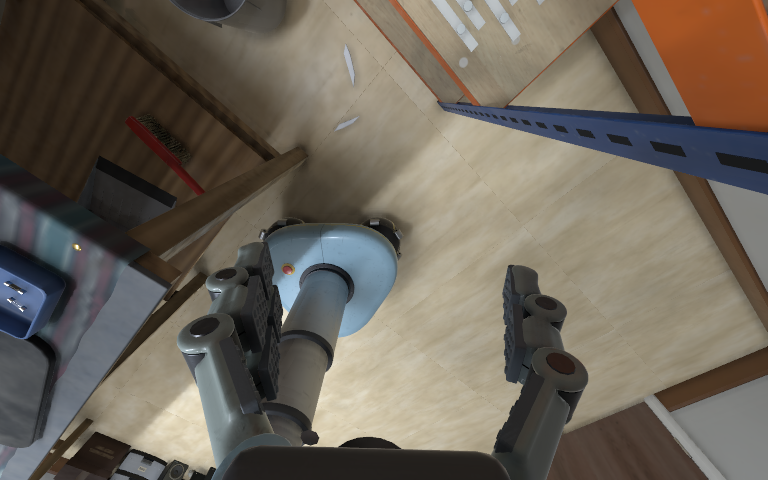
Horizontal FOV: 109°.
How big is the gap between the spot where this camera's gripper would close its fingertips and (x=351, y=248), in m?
0.778

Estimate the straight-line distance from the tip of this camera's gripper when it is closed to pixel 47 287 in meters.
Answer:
0.413

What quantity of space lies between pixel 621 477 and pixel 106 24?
280.7cm

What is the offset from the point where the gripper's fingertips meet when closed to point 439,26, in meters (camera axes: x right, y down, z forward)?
(0.083, -0.350, 0.280)

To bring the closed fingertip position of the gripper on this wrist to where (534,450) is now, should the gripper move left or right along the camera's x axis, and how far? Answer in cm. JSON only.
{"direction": "right", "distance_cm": 3.4}

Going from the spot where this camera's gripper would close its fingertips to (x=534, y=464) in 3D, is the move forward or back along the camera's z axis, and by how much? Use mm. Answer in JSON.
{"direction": "back", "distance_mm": 80}

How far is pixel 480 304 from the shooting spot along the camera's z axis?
4.360 feet

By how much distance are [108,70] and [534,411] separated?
115.2 cm

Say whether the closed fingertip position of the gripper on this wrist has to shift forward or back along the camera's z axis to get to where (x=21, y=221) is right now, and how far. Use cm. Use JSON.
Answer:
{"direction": "forward", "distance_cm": 14.9}

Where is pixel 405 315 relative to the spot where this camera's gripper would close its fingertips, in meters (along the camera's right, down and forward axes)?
(0.105, 0.358, 1.233)

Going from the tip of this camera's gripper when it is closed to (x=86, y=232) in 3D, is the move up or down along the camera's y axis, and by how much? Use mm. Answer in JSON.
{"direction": "up", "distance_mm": 29}

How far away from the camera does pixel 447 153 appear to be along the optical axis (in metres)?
1.013

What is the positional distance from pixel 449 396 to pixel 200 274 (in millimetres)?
1522

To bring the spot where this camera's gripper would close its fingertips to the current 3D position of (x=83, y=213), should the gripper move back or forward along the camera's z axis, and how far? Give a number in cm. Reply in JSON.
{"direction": "forward", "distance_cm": 17.1}

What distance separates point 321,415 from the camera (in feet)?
5.885

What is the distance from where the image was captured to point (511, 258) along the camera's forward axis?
3.958ft

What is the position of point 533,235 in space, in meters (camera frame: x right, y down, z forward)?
(0.626, -0.019, 1.152)

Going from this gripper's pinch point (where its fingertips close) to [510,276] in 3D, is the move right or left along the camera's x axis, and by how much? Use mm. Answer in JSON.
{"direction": "right", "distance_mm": 57}

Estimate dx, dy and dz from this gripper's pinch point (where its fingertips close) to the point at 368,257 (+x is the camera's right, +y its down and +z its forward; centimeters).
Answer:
(-5.5, 3.9, 78.3)

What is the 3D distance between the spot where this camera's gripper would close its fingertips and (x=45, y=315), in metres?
0.462
